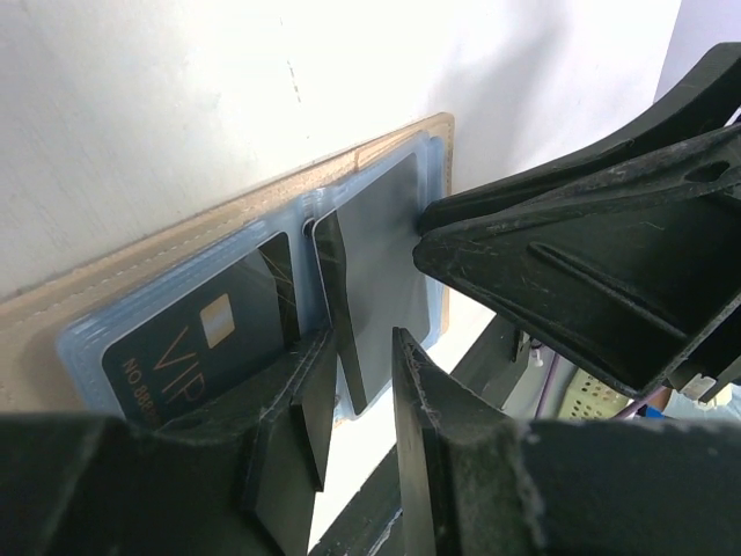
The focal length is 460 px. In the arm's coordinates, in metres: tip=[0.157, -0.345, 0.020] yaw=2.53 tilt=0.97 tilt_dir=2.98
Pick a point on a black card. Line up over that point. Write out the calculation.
Black card: pixel (220, 335)
Where the gripper would land: (345, 324)
Offset right in the image ≈ -0.046 m
Offset up in the image ≈ 0.024 m, ignoring height (the point only appears below the landing spot because of the viewpoint)
Image right, in the arm's axes = (cos(yaw), sin(yaw)) = (cos(2.53), sin(2.53)) = (-0.819, 0.574)
Image up, in the arm's axes = (-sin(yaw), cos(yaw)) = (-0.574, -0.819)
Move = offset right · image right + offset up · image up = -0.046 · (-0.819, 0.574) + 0.024 · (-0.574, -0.819) = (0.024, -0.046) m
New position = tip + move = (0.157, -0.345) + (0.024, -0.046) = (0.181, -0.391) m
Length of the move = √(0.024² + (-0.046)²) = 0.052 m
Already lined up (within 0.02 m)? 0.052 ≥ 0.02, so no
